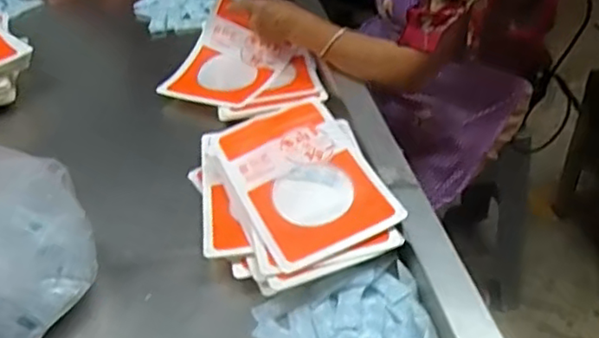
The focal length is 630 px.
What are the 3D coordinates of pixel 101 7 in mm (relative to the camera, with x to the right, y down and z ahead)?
(-434, -354, 1390)

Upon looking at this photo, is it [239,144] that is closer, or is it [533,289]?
[239,144]

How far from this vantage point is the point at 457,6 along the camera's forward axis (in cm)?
87.8

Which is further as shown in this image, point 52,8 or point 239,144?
point 52,8

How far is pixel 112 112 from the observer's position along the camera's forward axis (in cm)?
151.4

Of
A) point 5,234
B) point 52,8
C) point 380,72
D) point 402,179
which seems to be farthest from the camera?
point 52,8

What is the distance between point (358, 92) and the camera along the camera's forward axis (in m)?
0.952

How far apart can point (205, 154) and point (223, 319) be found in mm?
256

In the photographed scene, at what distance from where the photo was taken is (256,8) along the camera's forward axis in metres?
1.023

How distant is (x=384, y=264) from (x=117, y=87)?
972mm

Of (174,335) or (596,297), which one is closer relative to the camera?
(174,335)

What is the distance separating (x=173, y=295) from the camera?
76.4 centimetres

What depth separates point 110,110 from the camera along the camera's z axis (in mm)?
1506

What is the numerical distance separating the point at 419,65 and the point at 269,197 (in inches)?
12.50

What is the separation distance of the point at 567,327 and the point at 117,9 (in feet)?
4.035

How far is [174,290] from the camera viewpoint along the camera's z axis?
30.28 inches

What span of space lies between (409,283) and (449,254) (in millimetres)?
57

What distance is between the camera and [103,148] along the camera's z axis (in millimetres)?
1523

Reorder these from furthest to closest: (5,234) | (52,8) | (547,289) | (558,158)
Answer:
1. (558,158)
2. (547,289)
3. (52,8)
4. (5,234)

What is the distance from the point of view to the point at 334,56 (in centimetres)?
96.0

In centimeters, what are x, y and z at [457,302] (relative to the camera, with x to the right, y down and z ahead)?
(16.8, 14.2, 67.0)

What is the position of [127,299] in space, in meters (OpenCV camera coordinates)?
(-0.205, 0.156, 0.756)

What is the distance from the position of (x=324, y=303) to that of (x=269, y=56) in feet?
1.690
